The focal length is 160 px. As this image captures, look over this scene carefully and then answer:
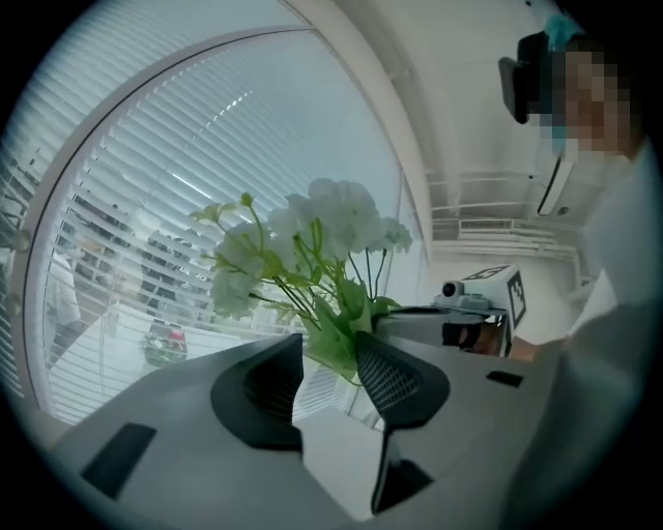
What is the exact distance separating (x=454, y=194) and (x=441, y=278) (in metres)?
1.729

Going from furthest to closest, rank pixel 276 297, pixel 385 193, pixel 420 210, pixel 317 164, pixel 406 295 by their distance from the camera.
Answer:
pixel 420 210, pixel 406 295, pixel 385 193, pixel 317 164, pixel 276 297

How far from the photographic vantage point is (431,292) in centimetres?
289.2

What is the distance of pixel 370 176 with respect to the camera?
0.661 m

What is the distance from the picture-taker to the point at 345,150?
0.507 m

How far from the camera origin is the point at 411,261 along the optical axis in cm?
138.0

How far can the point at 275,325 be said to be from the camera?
345mm

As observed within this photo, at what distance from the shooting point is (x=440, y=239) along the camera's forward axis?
9.766ft

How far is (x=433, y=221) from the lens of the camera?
3022mm

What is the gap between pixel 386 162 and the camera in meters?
0.834

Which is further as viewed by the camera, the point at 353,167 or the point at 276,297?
the point at 353,167

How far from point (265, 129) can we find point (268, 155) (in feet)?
0.224

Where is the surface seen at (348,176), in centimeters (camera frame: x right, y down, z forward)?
(6.2, -31.7, 52.9)

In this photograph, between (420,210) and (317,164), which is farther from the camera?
(420,210)

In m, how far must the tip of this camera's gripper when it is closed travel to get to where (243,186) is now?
0.315

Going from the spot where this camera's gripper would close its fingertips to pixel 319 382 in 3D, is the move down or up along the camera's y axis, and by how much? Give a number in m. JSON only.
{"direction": "down", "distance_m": 0.382}

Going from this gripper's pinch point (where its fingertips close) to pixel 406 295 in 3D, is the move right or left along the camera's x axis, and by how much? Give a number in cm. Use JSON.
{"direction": "right", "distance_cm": 65.3}

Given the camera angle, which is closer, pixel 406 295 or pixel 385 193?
pixel 385 193

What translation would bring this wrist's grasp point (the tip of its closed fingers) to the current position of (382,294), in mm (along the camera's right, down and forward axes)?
(264, 119, 693)

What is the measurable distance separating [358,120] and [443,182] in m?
2.459

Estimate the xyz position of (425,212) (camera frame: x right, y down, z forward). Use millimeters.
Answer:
(1376, -735, 2046)

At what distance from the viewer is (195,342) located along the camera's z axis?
0.704 ft

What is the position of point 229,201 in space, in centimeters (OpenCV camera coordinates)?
(-19.1, -11.5, 25.1)

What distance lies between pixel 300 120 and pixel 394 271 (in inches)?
34.97

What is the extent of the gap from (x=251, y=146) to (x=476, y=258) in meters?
4.132

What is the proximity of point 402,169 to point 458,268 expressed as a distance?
293.8 centimetres

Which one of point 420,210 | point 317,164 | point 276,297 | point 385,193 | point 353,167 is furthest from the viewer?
point 420,210
